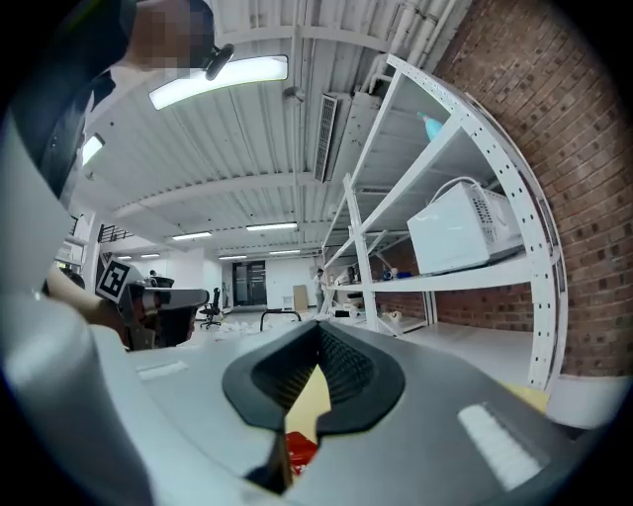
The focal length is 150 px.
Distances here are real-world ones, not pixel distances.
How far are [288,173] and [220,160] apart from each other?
1.066 meters

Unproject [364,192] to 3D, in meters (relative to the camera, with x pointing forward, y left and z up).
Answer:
(1.302, -0.404, 0.520)

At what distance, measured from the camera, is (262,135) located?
5.044 ft

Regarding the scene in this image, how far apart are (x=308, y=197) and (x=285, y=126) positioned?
5.292 feet

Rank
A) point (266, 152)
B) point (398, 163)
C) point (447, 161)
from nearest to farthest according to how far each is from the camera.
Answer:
point (447, 161), point (398, 163), point (266, 152)

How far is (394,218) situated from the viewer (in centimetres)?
90.2

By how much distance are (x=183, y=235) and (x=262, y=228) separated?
212.0 cm

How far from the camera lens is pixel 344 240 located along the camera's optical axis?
2.719m

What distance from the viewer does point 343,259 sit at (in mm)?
2240

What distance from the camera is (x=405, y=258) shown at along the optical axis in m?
1.463

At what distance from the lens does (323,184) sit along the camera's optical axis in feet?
8.747

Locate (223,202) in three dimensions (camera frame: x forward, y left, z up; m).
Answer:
(2.705, 2.037, 0.962)

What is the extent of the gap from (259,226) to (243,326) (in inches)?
106.72

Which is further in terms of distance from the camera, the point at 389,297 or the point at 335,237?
the point at 335,237

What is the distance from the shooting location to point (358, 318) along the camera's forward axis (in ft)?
5.305

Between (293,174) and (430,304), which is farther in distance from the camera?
(293,174)

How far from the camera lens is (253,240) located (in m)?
5.109

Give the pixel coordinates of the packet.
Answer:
[300, 448]
